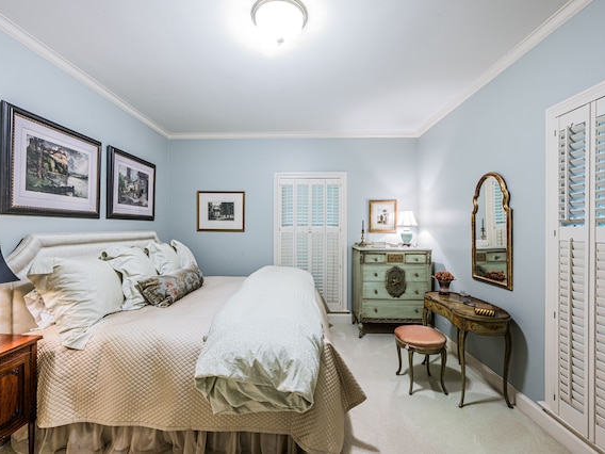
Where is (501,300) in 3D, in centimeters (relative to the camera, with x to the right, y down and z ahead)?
(168, 62, 232)

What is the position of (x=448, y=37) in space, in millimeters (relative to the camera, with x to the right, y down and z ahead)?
(1052, -1364, 1963)

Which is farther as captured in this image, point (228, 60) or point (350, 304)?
point (350, 304)

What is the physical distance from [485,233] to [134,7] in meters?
3.19

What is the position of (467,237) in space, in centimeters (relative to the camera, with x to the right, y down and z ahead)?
(167, 10, 279)

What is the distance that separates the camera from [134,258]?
2283mm

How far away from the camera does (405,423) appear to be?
1.92m

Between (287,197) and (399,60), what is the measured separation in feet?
7.18

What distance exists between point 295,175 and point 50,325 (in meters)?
3.03

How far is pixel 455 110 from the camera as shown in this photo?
298cm

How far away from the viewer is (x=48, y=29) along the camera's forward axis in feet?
5.89

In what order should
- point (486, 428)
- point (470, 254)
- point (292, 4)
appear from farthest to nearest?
point (470, 254)
point (486, 428)
point (292, 4)

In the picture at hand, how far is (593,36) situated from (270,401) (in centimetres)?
271

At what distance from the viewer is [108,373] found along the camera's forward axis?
5.09 feet

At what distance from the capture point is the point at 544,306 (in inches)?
75.5

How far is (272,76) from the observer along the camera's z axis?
2.40 m

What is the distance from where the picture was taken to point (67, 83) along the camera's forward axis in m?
2.22

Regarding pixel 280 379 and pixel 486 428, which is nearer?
pixel 280 379

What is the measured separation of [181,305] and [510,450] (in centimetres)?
245

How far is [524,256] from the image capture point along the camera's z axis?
2.10 metres

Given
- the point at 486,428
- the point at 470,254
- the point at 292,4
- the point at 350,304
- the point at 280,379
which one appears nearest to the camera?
the point at 280,379

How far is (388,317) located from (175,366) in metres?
2.59

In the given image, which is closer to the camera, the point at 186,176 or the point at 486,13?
the point at 486,13
